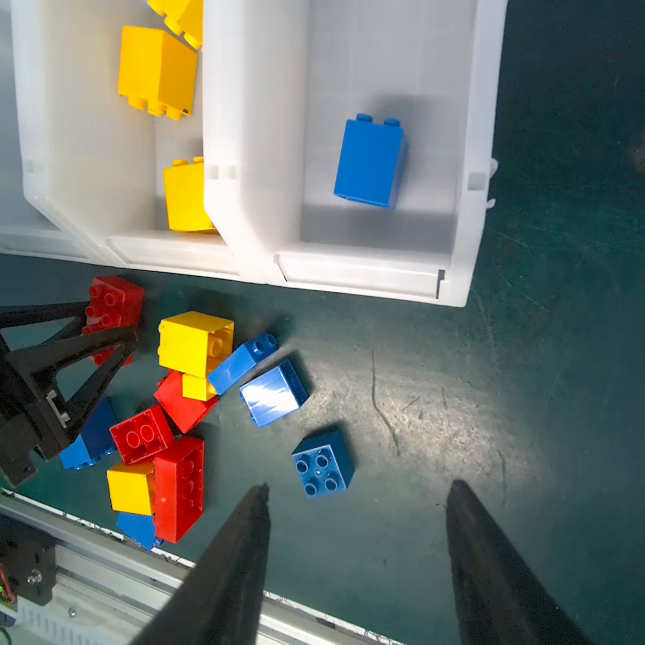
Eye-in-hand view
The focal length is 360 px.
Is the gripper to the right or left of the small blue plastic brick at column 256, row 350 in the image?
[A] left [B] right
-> [B] right
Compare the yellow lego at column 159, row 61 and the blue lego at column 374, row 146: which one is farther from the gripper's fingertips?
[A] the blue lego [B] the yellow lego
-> [B] the yellow lego
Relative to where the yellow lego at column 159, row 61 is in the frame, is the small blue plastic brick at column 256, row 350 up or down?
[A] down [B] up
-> [A] down
